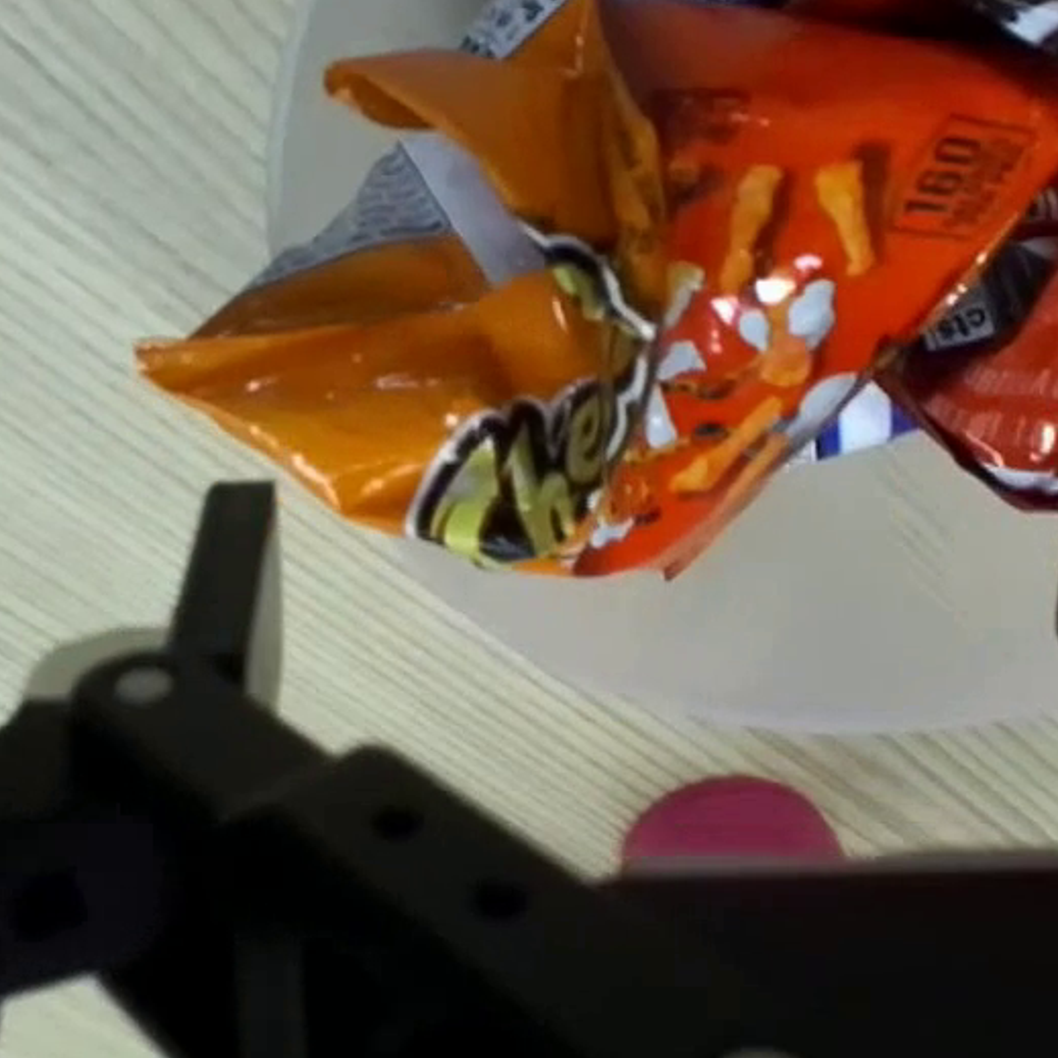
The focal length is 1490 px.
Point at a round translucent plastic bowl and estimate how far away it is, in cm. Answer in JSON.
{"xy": [857, 620], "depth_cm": 32.6}
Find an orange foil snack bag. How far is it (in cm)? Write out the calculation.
Location: (683, 202)
Edges: (405, 533), (770, 13)
Apparent size = sqrt((770 - 405)**2 + (533 - 13)**2) = 635 px
Physical size ~ 8.1 cm
Depth = focal length * physical size / apparent size = 1490 * 8.1 / 635 = 19.0 cm
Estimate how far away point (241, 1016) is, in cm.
10.0
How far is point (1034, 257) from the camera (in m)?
0.20
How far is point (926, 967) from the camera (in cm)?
8.9
